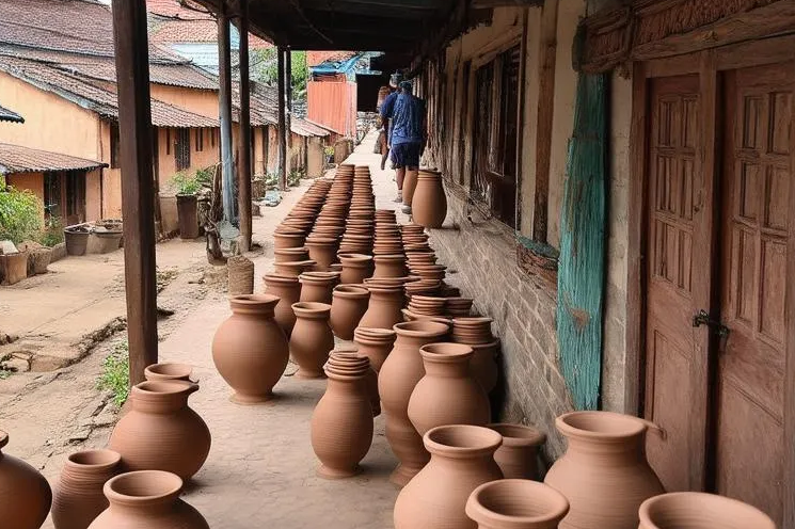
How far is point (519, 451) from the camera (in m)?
3.564
